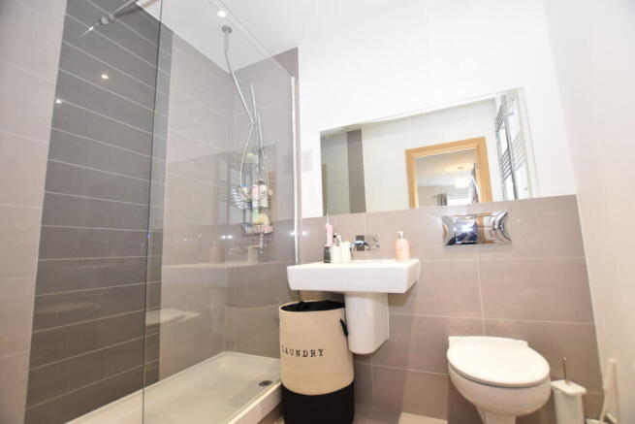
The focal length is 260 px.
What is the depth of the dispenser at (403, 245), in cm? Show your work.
Opposite edges: (400, 230), (403, 261)
True size ≈ 16.7 cm
Size in pixels = √((403 - 400)² + (261 - 230)²) = 31 px
Depth = focal length × true size / size in pixels = 260 × 16.7 / 31 = 140.1 cm
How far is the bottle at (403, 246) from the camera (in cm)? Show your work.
Opposite edges: (401, 231), (403, 261)
True size ≈ 16.5 cm
Size in pixels = √((403 - 401)² + (261 - 231)²) = 30 px
Depth = focal length × true size / size in pixels = 260 × 16.5 / 30 = 143.0 cm
